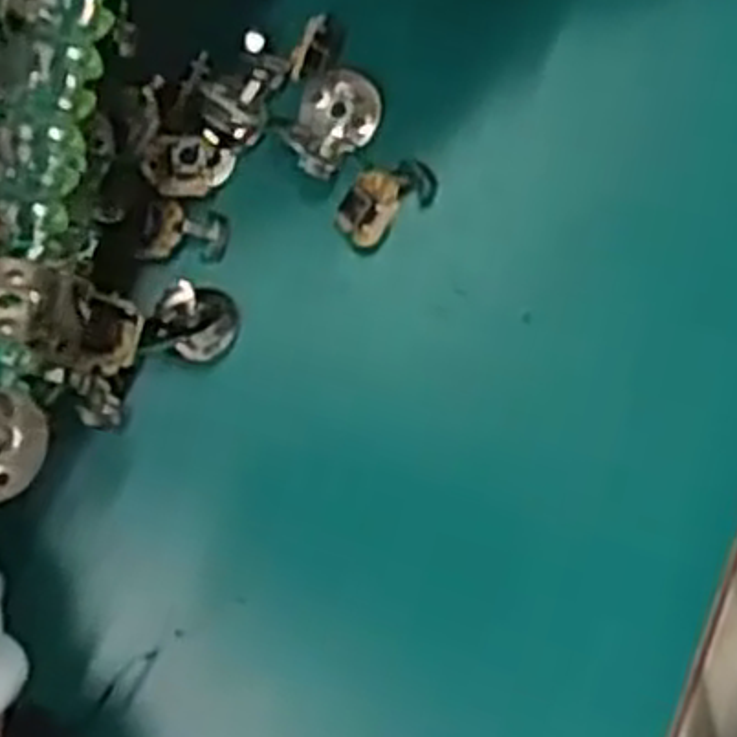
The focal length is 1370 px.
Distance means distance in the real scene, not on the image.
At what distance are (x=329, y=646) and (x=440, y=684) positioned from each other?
41mm

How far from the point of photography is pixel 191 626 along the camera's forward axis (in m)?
0.480

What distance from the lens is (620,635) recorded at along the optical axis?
511 millimetres

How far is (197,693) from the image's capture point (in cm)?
47.1

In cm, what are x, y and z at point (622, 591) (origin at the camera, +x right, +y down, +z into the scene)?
(9.0, 7.9, 51.6)

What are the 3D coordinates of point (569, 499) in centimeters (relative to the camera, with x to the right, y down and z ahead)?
(7.3, 4.7, 52.4)

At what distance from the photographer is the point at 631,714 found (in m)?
0.500

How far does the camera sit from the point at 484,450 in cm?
52.6

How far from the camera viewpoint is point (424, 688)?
49.3 cm

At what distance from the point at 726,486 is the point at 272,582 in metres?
0.169

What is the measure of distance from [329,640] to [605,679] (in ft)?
0.322

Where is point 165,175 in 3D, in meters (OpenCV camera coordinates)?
(-0.036, -0.035, 0.241)

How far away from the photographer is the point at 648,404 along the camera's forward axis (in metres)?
0.528

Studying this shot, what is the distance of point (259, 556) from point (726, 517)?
170 mm

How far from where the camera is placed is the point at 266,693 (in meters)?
0.477

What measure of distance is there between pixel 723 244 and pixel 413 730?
0.685ft

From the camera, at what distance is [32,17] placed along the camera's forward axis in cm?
16.4
